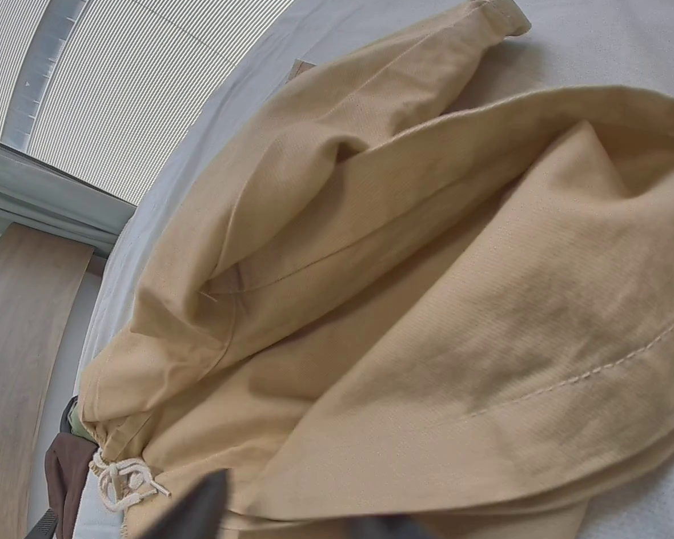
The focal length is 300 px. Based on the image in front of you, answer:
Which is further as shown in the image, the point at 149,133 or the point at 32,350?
the point at 149,133

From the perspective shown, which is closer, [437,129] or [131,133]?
[437,129]

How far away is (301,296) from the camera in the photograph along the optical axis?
0.097 meters

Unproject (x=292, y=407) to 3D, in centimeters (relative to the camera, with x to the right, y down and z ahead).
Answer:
(-1.5, 5.0, 10.0)

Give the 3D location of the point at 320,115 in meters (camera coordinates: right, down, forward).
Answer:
(-0.004, -0.044, 0.081)

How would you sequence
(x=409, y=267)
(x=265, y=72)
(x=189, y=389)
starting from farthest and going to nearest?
(x=265, y=72), (x=189, y=389), (x=409, y=267)

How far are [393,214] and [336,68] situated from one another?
52 mm

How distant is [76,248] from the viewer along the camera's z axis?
91.9 cm

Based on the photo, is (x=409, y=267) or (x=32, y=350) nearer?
(x=409, y=267)

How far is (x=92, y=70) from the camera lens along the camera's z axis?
69.8 centimetres

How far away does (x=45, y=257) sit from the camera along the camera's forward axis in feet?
2.614

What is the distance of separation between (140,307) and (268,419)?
0.070 metres

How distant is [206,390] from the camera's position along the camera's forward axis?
136 mm

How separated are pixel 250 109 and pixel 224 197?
14.15 inches

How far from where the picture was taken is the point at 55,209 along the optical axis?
0.803 metres

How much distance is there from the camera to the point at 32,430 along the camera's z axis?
17.93 inches

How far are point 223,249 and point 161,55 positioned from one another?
3.767 ft

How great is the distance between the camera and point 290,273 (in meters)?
0.089

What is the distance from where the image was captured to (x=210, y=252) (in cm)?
7.4

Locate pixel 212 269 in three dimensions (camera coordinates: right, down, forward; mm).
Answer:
(-34, -1, 76)

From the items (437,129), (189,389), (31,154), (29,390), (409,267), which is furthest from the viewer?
(31,154)

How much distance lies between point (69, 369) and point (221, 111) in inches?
34.02

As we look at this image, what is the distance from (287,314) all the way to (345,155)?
2.24 inches
